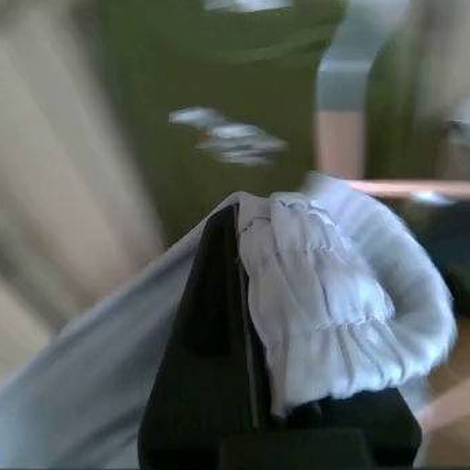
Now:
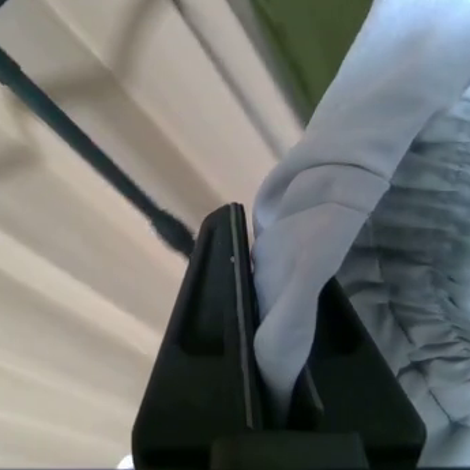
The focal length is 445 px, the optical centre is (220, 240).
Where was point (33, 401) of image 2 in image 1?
out of view
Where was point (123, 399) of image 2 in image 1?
out of view
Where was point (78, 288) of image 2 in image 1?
out of view
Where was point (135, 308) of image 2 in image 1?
out of view
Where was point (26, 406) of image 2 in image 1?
out of view
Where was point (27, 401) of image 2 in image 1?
out of view
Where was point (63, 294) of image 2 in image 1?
out of view
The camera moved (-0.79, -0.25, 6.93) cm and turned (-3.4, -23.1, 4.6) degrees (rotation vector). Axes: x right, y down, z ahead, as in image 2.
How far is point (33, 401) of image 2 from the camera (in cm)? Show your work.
Same point in image 1: out of view, so can't triangulate
Depth by eye: about 103.0 cm
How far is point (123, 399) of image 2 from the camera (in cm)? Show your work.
Same point in image 1: out of view, so can't triangulate
Depth by eye: about 115.1 cm
